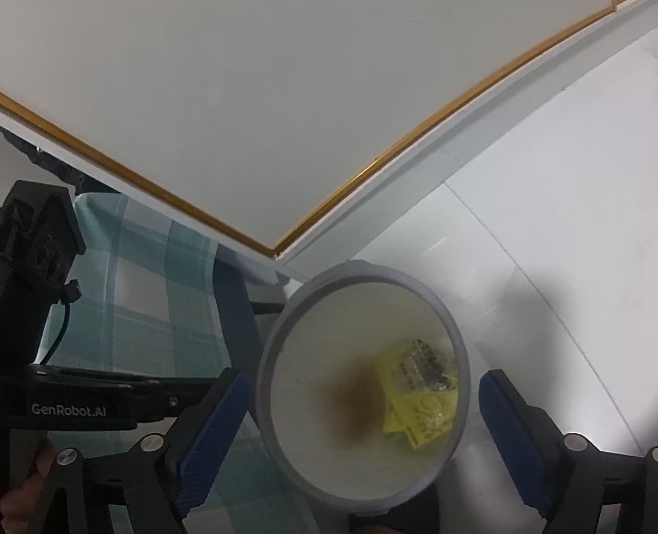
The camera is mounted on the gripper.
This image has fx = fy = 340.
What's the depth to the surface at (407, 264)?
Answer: 43.1 cm
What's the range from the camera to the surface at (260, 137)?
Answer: 37.0 cm
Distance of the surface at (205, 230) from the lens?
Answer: 41.9 cm
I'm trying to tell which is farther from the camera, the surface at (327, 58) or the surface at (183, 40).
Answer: The surface at (327, 58)
